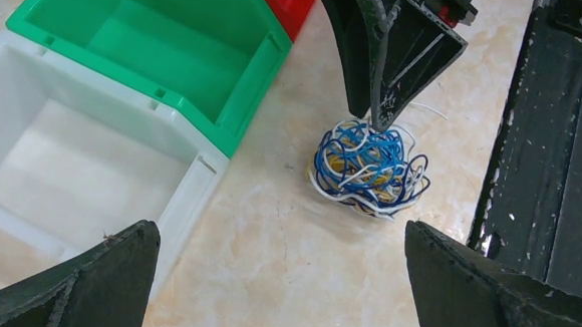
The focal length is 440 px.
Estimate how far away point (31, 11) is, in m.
0.309
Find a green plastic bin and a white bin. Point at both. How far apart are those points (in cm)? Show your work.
Green plastic bin: pixel (159, 21), depth ≈ 40.4 cm
White bin: pixel (46, 149), depth ≈ 35.7 cm
Offset across the image ≈ 14.7 cm
Depth offset = 40.4 - 35.7 = 4.7 cm
Distance = √(offset across the image² + depth offset²) = √(14.7² + 4.7²) = 15.4 cm
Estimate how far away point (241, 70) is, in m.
0.396
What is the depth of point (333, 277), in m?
0.349
